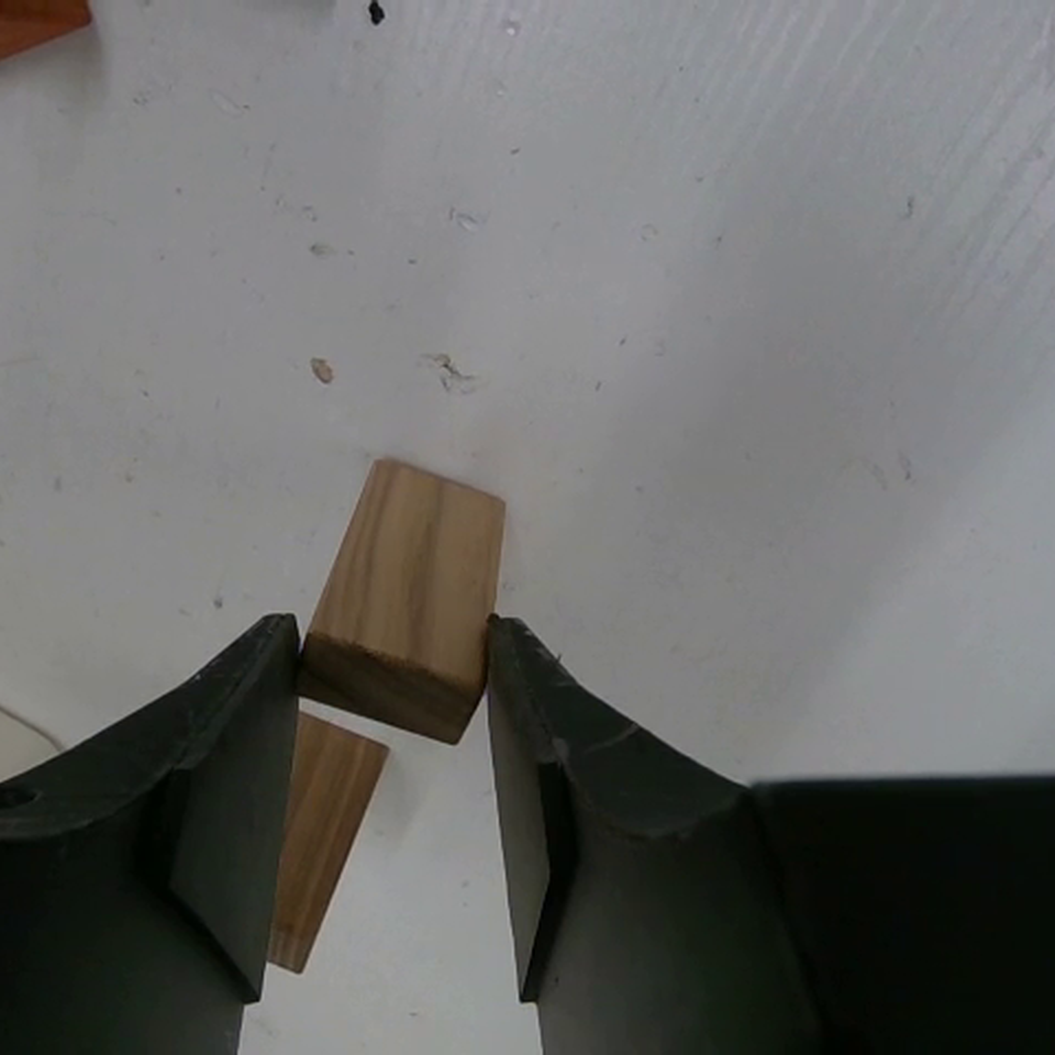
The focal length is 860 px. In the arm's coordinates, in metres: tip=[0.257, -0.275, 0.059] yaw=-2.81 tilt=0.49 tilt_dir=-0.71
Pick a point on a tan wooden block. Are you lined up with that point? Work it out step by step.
Tan wooden block: at (396, 642)
Going straight down, the gripper lands at: (390, 633)
Offset right in the image: about 0.004 m
Offset up in the image: about 0.005 m
Image right, in the arm's axes = (cos(yaw), sin(yaw)) = (cos(-2.81), sin(-2.81)) = (-0.946, -0.326)
Image up, in the arm's axes = (-sin(yaw), cos(yaw)) = (0.326, -0.946)
Move = offset right * image right + offset up * image up = 0.004 * (-0.946, -0.326) + 0.005 * (0.326, -0.946) = (-0.002, -0.006) m
Goal = tip + move = (0.257, -0.275) + (-0.002, -0.006) = (0.255, -0.281) m
Distance to move = sqrt((-0.002)^2 + (-0.006)^2) = 0.006 m
Lined up (within 0.02 m)? 0.006 < 0.02, so yes
